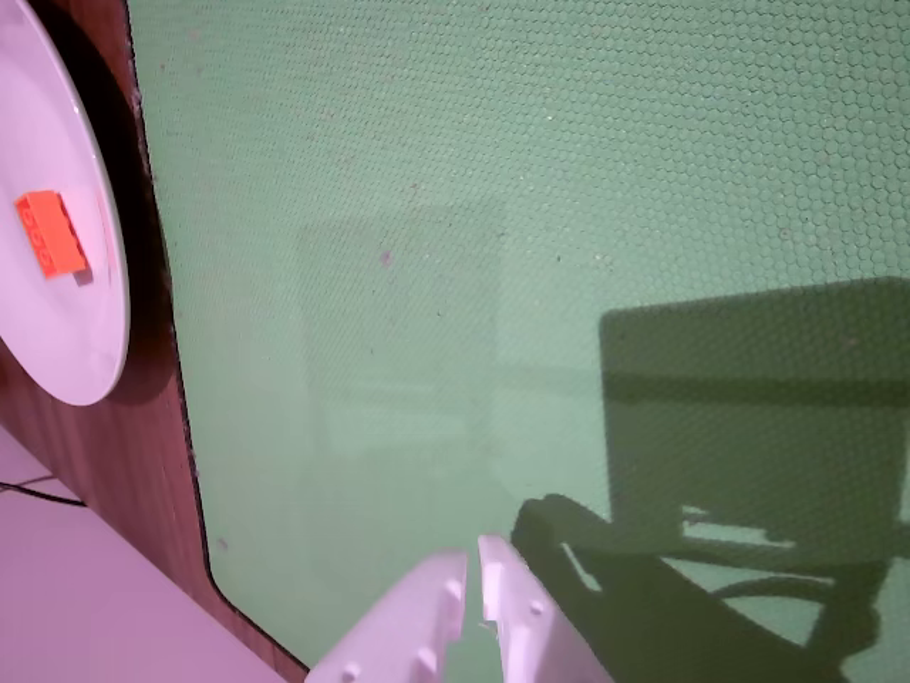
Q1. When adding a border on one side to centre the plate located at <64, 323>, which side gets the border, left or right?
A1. Left.

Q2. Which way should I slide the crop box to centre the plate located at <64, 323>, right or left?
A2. Left.

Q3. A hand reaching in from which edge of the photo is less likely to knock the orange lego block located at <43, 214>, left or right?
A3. Right.

